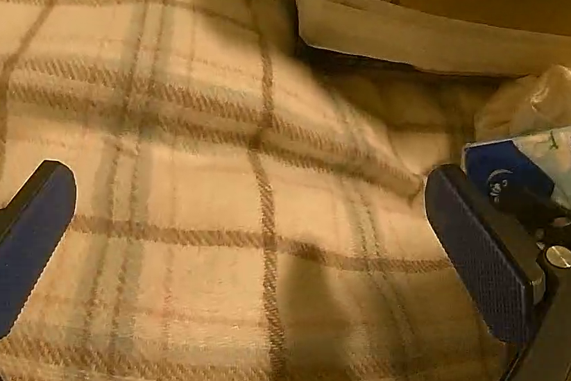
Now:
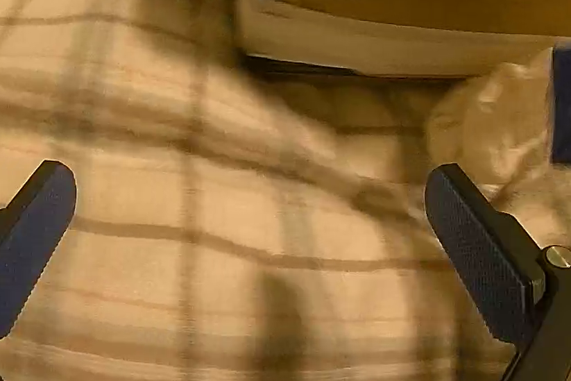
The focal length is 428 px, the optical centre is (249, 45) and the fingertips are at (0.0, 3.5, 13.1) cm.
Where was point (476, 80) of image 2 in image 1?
[526, 81]
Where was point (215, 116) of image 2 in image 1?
[284, 110]
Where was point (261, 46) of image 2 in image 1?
[325, 37]
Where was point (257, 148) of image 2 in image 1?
[324, 144]
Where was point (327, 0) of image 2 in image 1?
out of view
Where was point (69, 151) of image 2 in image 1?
[126, 148]
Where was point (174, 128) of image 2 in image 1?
[243, 123]
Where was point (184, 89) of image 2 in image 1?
[252, 81]
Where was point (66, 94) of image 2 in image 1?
[126, 83]
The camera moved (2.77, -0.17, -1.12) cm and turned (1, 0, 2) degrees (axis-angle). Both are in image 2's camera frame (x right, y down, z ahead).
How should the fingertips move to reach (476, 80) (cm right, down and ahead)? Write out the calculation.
Same point in image 1: (526, 81)
Lens distortion: too large to triangulate
Depth ~ 20.8 cm
Right of the camera ~ 12.3 cm
Down from the camera ~ 1.9 cm
Offset = (right, down, depth) - fingertips = (12.3, 1.9, 20.8) - (0.0, 3.5, 13.1) = (12.3, -1.6, 7.7) cm
Between the fingers? no
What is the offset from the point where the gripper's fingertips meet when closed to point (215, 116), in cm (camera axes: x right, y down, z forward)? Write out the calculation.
Same point in image 1: (284, 110)
Lens distortion: small
Corrected for the turn = (284, 110) rotated by (-1, 0, -2) degrees = (286, 116)
Parallax in x = 286 - 215 = 71 px
Pixels from centre = 286 - 249 = 37 px
Depth = (focal length * move right - pixels from centre * move ahead) / parallax = (428 * 2.77 - 37 * (-1.12)) / 71 = (1185.56 - (-41.44)) / 71 = 1227 / 71 = 17.3 cm
Right of the camera = (x - centre x) * depth / focal length = (215 - 249) * 17.3 / 428 = -1.4 cm
Down from the camera = (y - centre y) * depth / focal length = (116 - 45) * 17.3 / 428 = 2.9 cm
Offset = (right, down, depth) - fingertips = (-1.4, 2.9, 17.3) - (0.0, 3.5, 13.1) = (-1.4, -0.6, 4.2) cm
Between the fingers? no
